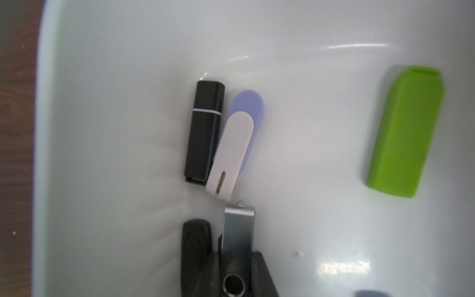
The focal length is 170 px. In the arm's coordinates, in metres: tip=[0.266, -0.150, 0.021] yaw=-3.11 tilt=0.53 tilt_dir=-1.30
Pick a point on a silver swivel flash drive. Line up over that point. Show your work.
Silver swivel flash drive: at (238, 226)
Spot straight below the gripper: (237, 252)
Gap right in the picture ≈ 0.002 m
Gap up in the picture ≈ 0.016 m
Picture right, in the arm's axes = (cos(yaw), sin(yaw)) = (cos(-3.11), sin(-3.11)) = (-1.000, -0.032)
Picture up, in the arm's axes = (-sin(yaw), cos(yaw)) = (0.032, -1.000)
Move = gap right · picture right + gap up · picture up = 0.002 · (-1.000, -0.032) + 0.016 · (0.032, -1.000) = (-0.001, -0.016) m
Target = tip + move = (0.266, -0.150) + (-0.001, -0.016) = (0.265, -0.166) m
Length of the move = √((-0.001)² + (-0.016)²) = 0.016 m
Lined up before the move (within 0.02 m)? 0.016 < 0.02, so yes
